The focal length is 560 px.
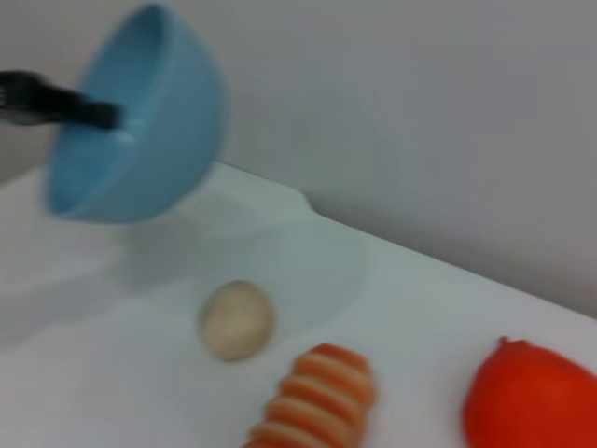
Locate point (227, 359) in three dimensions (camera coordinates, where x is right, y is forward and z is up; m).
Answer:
(-0.057, 0.419, -0.100)

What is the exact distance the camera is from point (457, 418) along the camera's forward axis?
0.36 meters

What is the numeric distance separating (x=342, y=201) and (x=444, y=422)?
0.26 m

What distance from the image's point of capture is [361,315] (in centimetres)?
44.7

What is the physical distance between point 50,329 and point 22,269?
0.12 m

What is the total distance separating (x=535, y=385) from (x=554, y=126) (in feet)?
0.58

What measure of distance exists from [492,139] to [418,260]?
0.12 m

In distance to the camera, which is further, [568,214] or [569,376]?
[568,214]

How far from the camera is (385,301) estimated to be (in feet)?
1.49

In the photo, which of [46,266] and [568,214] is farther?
[46,266]

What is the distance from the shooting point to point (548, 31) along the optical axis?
0.35 metres

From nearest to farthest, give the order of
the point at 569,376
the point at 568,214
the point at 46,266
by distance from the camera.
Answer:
the point at 569,376
the point at 568,214
the point at 46,266

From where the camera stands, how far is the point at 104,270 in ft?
1.88

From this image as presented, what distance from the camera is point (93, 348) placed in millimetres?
479

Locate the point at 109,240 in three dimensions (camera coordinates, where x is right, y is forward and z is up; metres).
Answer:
(-0.212, 0.618, -0.016)

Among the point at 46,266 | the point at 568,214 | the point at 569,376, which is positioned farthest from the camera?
the point at 46,266

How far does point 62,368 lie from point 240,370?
0.15 m

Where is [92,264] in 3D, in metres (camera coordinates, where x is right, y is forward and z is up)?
(-0.218, 0.584, -0.040)

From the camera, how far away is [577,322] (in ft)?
1.33

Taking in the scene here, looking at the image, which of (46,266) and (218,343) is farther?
(46,266)

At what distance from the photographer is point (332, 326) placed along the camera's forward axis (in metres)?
0.45

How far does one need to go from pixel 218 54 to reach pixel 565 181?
1.130ft

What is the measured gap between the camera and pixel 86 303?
53.2 cm
